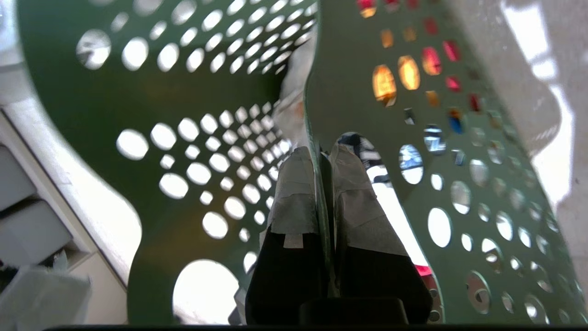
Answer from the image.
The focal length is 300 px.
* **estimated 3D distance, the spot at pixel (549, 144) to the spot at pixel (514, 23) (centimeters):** 14.8
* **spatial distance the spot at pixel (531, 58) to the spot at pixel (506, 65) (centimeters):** 2.3
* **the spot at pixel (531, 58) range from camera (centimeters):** 32.8
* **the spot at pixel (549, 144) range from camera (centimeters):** 34.9
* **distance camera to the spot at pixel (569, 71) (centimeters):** 31.6
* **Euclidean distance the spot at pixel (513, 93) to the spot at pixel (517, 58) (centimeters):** 3.8
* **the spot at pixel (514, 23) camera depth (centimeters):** 32.2
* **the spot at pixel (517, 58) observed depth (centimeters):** 33.4
